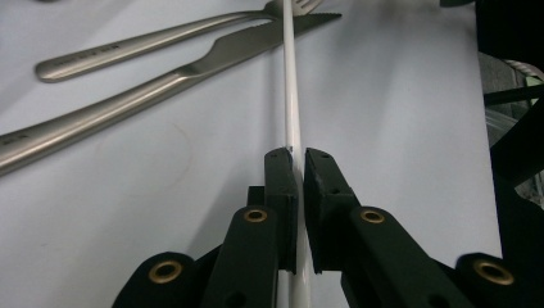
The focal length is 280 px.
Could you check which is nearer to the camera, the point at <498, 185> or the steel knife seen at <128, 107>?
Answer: The steel knife seen at <128, 107>
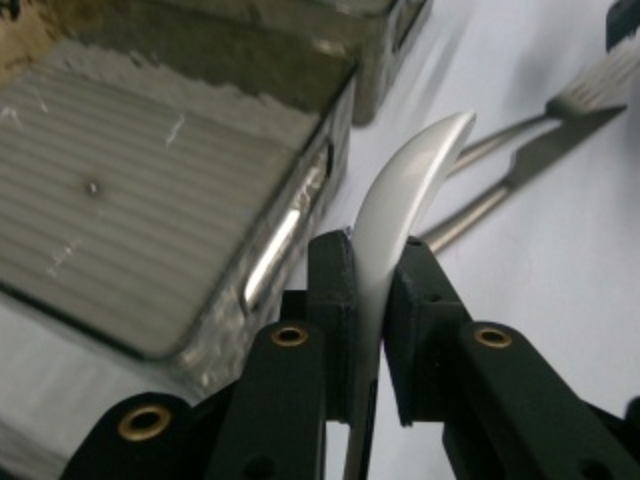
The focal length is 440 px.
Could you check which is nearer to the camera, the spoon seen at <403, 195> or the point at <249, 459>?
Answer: The point at <249, 459>
